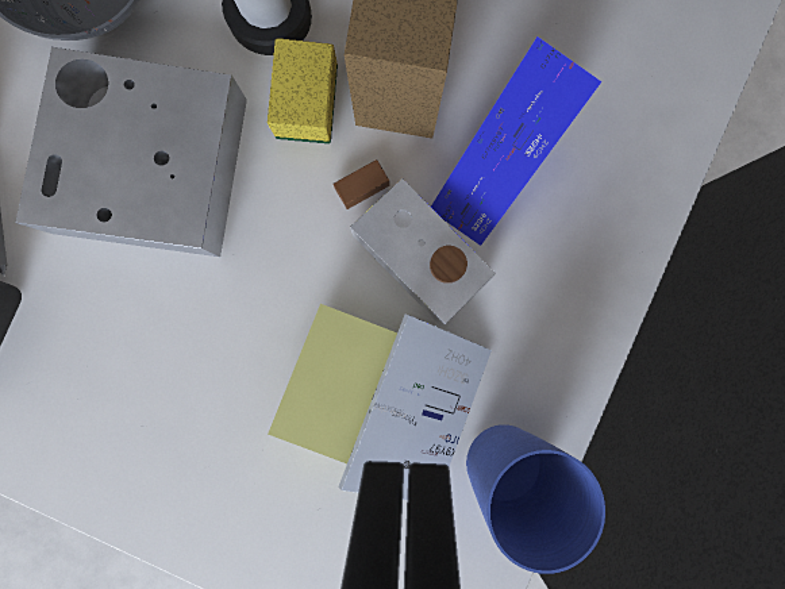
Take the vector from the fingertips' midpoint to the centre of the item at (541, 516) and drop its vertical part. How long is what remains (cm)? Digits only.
15

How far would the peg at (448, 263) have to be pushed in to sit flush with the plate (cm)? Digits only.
1

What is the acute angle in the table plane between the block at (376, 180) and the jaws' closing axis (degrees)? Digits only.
33

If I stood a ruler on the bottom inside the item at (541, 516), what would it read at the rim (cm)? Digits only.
13

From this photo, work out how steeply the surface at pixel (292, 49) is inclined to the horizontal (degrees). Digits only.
0

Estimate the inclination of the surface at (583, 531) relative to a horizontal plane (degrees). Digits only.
88

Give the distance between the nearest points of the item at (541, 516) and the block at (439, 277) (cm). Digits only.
12

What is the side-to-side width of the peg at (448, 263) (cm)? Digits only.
4

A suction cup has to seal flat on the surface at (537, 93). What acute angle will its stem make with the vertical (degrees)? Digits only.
37

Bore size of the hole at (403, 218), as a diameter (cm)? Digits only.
2

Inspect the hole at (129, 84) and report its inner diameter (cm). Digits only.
1

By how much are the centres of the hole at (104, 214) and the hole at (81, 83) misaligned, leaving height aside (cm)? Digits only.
13

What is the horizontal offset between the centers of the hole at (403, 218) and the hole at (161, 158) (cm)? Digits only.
23

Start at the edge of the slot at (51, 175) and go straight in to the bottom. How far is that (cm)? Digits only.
2

